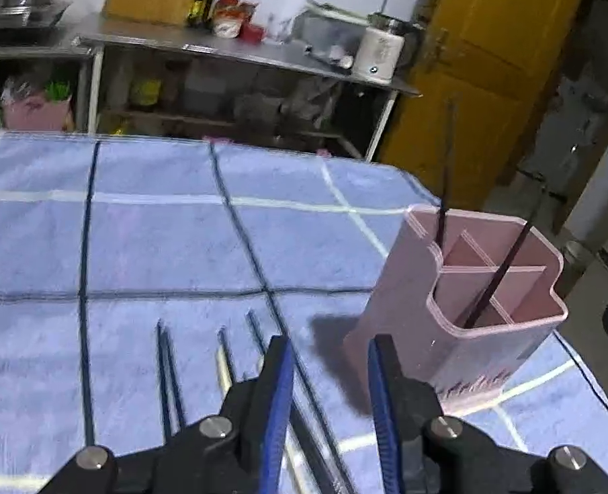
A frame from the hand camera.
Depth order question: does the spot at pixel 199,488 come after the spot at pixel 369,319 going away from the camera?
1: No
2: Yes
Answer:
1
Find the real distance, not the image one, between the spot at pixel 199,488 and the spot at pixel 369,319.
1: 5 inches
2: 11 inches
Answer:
2
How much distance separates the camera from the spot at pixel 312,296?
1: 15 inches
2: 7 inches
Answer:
1
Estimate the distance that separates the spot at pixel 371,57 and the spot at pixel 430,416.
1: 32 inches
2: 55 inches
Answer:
2
